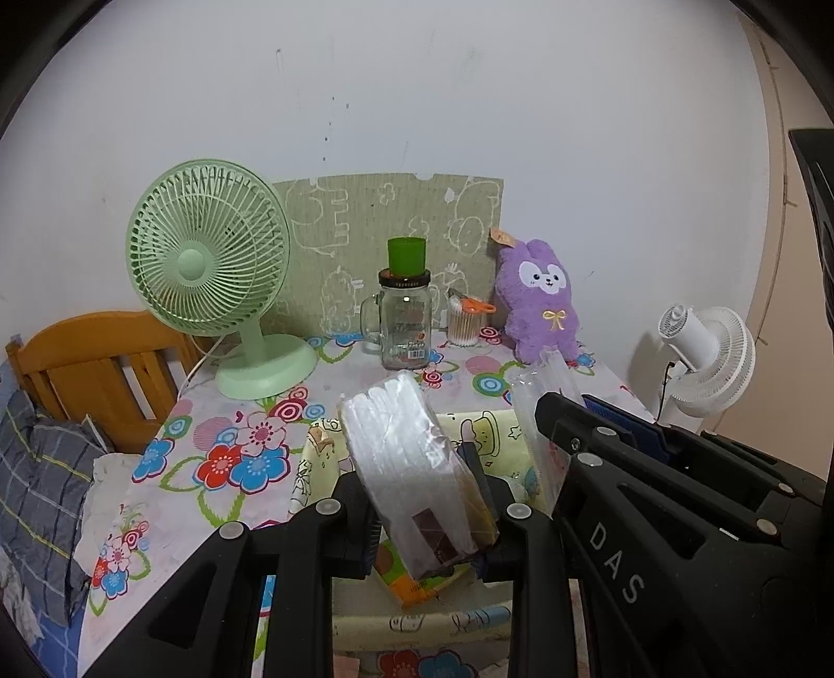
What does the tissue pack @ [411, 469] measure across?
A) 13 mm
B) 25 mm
B
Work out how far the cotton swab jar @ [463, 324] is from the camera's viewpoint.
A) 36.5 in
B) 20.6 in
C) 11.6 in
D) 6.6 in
B
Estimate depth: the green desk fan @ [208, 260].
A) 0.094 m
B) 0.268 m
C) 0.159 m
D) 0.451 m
B
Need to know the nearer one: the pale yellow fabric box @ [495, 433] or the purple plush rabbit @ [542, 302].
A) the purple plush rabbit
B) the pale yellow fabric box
B
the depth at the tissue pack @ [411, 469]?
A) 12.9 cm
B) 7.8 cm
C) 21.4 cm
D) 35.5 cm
B
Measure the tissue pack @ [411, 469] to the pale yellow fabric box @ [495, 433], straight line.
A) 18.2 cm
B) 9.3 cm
A
